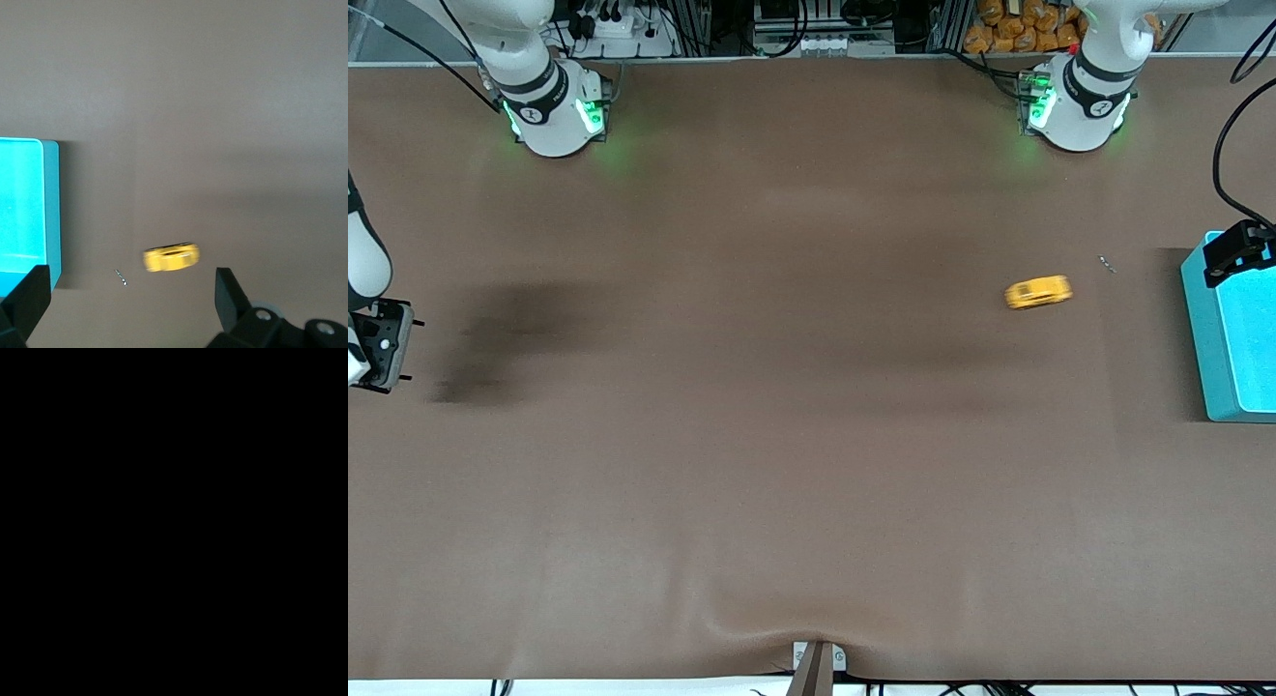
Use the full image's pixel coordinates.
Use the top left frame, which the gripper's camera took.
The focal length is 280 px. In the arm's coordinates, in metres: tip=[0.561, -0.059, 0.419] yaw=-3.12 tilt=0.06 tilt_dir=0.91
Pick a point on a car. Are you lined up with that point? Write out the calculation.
Car: pixel (171, 258)
Going straight down, the gripper lands at: (154, 179)
Offset right in the image ≈ 0.034 m
Offset up in the image ≈ -0.163 m
Image right, in the arm's axes = (cos(yaw), sin(yaw)) = (cos(-3.12), sin(-3.12)) = (-1.000, -0.022)
Image up, in the arm's axes = (-sin(yaw), cos(yaw)) = (0.022, -1.000)
Move = offset right × image right + offset up × image up = 0.034 × (-1.000, -0.022) + (-0.163) × (0.022, -1.000) = (-0.038, 0.162) m
Goal = tip + move = (0.561, -0.059) + (-0.038, 0.162) = (0.523, 0.103) m
Distance to move = √((-0.038)² + 0.162²) = 0.166 m
Lined up (within 0.02 m)? 0.166 ≥ 0.02, so no
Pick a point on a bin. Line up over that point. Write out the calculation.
Bin: pixel (51, 210)
Going straight down, the gripper lands at: (154, 179)
Offset right in the image ≈ -0.200 m
Offset up in the image ≈ -0.052 m
Image right, in the arm's axes = (cos(yaw), sin(yaw)) = (cos(-3.12), sin(-3.12)) = (-1.000, -0.022)
Image up, in the arm's axes = (-sin(yaw), cos(yaw)) = (0.022, -1.000)
Move = offset right × image right + offset up × image up = -0.200 × (-1.000, -0.022) + (-0.052) × (0.022, -1.000) = (0.199, 0.056) m
Goal = tip + move = (0.561, -0.059) + (0.199, 0.056) = (0.760, -0.003) m
Distance to move = √(0.199² + 0.056²) = 0.207 m
Lined up already (within 0.02 m)? 0.207 ≥ 0.02, so no
